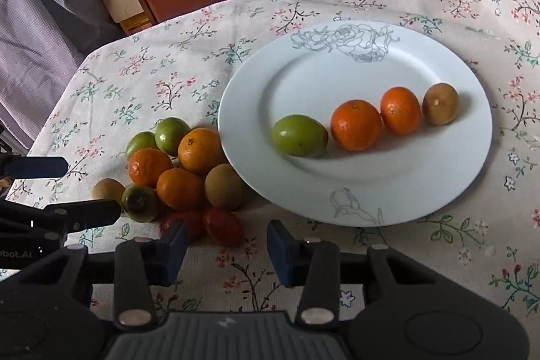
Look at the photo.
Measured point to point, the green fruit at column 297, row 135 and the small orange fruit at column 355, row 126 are 36 mm apart.
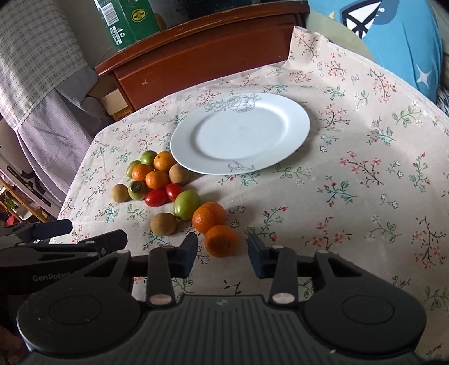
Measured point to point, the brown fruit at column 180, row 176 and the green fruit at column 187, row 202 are 50 mm apart.
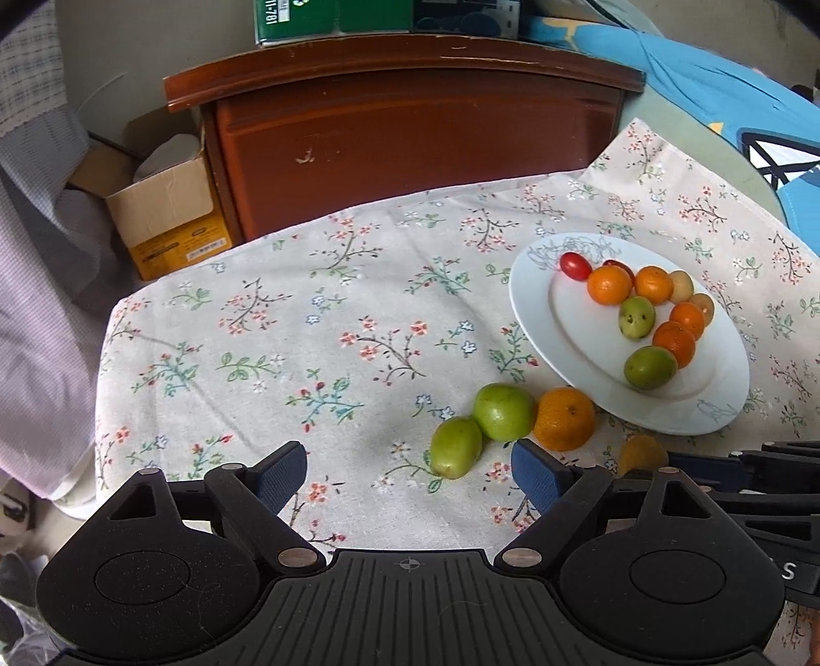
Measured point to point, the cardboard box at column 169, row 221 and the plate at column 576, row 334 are 425 mm apart.
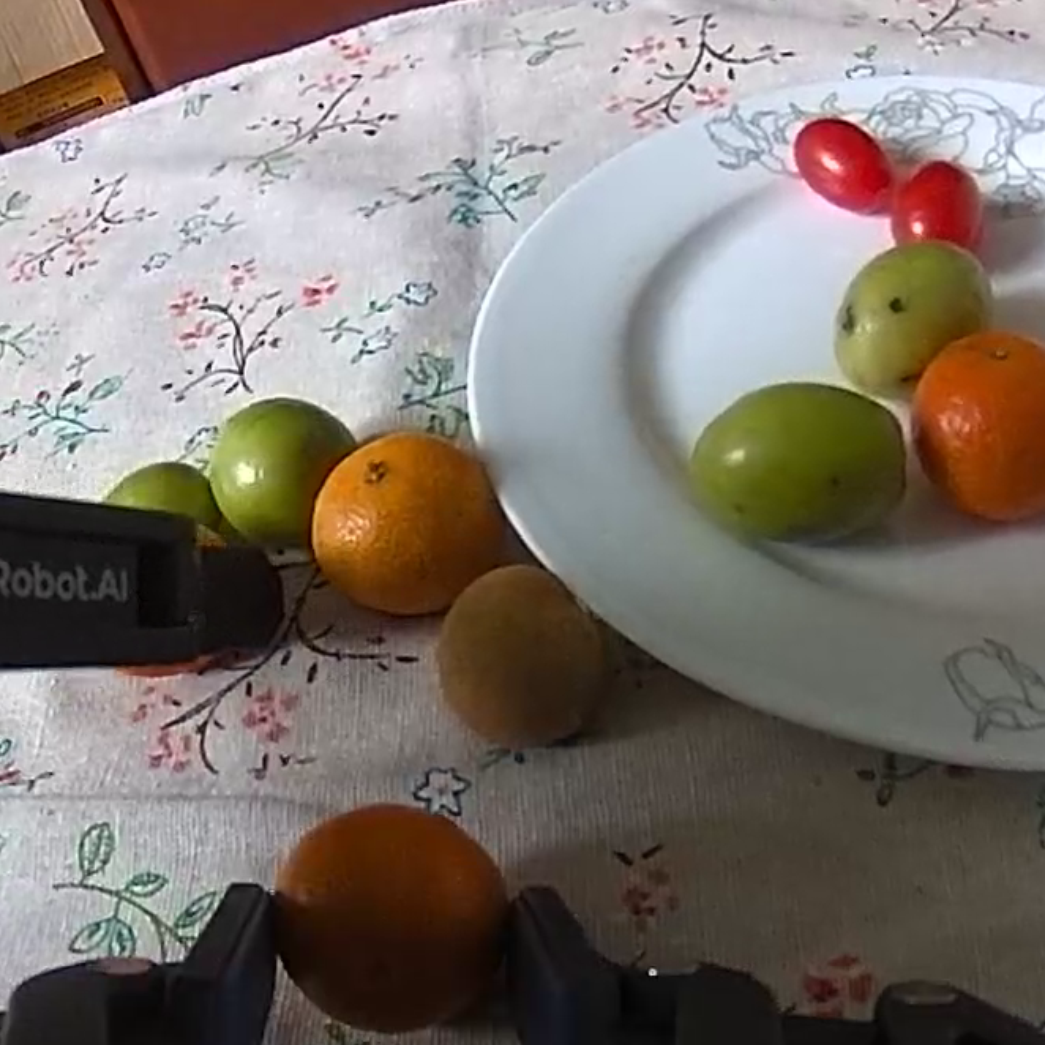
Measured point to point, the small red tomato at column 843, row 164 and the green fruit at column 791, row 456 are 107 mm apart.
